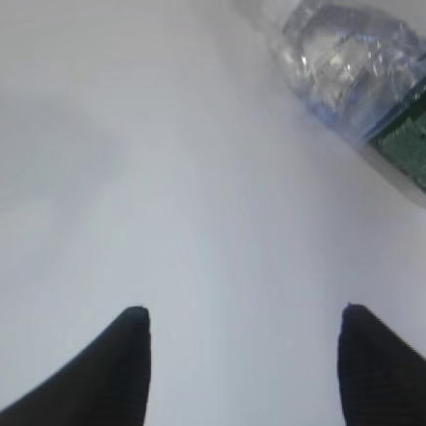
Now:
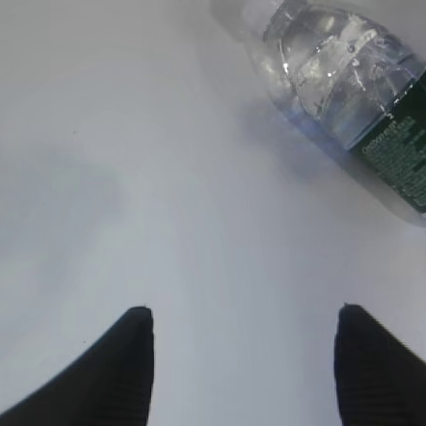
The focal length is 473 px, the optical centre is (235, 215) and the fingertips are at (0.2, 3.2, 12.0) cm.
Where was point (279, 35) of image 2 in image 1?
[299, 28]
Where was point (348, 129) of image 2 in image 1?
[365, 119]
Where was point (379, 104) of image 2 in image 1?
[398, 96]
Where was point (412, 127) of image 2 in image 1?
out of view
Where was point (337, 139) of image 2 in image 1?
[354, 129]
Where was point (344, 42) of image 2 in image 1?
[365, 38]
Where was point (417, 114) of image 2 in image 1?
out of view
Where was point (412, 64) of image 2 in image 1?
out of view
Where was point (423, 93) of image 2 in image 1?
out of view
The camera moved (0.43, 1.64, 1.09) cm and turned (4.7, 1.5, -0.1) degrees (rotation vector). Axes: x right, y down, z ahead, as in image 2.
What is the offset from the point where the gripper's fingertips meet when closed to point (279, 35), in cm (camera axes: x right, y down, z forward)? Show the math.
In image 1: (299, 28)
Lens distortion: small
Without the rotation = (299, 28) rotated by (-4.7, -1.5, 0.1) degrees = (285, 72)
Shift in y = 72 - 35 = 37 px
Pixels from centre = 72 - 215 = -143 px
Depth = (focal length * move down - pixels from centre * move ahead) / shift = (473 * 1.64 - (-143) * 1.09) / 37 = (775.72 - (-155.87)) / 37 = 931.59 / 37 = 25.2 cm
Right of the camera = (x - centre x) * depth / focal length = (279 - 235) * 25.2 / 473 = 2.3 cm
Down from the camera = (y - centre y) * depth / focal length = (35 - 215) * 25.2 / 473 = -9.6 cm
Offset = (right, down, depth) - fingertips = (2.3, -9.6, 25.2) - (0.2, 3.2, 12.0) = (2.1, -12.8, 13.2) cm
Is that point where the fingertips would close? no
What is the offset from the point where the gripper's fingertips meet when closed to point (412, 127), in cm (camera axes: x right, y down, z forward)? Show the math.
In image 1: out of view, so can't triangulate
Depth: about 23.6 cm
Right of the camera = (x - centre x) * depth / focal length = (412 - 235) * 23.6 / 473 = 8.8 cm
Down from the camera = (y - centre y) * depth / focal length = (127 - 215) * 23.6 / 473 = -4.4 cm
Offset = (right, down, depth) - fingertips = (8.8, -4.4, 23.6) - (0.2, 3.2, 12.0) = (8.6, -7.6, 11.6) cm
Is that point where the fingertips would close? no
